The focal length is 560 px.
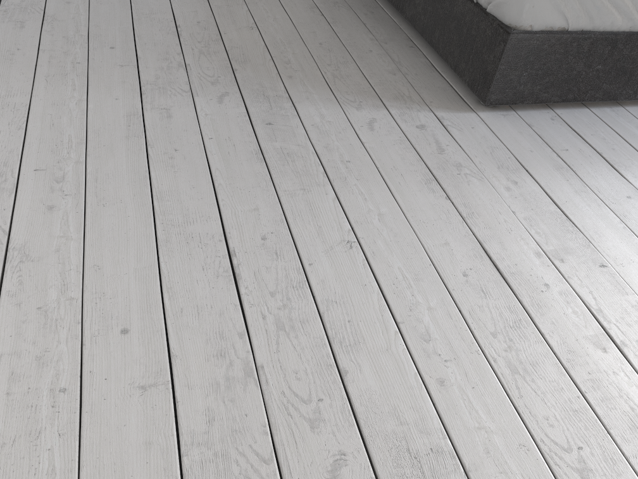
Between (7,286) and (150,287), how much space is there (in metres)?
0.31

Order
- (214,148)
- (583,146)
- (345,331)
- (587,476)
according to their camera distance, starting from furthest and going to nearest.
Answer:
(583,146)
(214,148)
(345,331)
(587,476)

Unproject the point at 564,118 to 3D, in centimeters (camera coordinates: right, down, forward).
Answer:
(96, -47, 220)

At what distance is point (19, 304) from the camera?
1236mm

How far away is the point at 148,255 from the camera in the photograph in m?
1.39

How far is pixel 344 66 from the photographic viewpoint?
7.52 feet

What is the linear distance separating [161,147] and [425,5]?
4.65ft

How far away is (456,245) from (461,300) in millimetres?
205

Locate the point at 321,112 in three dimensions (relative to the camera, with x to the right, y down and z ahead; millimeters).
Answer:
(10, -453, 2000)

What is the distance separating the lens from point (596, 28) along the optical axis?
203cm

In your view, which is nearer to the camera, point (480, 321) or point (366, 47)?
point (480, 321)

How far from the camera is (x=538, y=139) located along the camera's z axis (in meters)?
2.05

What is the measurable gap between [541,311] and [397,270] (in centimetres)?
37

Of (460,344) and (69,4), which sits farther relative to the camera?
(69,4)

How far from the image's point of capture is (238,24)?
8.09ft

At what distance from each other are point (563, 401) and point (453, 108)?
125 centimetres

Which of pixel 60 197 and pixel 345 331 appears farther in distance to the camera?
pixel 60 197

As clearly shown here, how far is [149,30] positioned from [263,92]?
65 cm

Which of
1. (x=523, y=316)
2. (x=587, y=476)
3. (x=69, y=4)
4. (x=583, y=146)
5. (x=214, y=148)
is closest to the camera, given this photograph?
(x=587, y=476)

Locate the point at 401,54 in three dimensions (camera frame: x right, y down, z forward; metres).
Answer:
(0.36, -0.81, 2.45)

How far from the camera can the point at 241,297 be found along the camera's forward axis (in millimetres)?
1328

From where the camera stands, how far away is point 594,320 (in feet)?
4.64

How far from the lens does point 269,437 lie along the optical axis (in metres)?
1.08
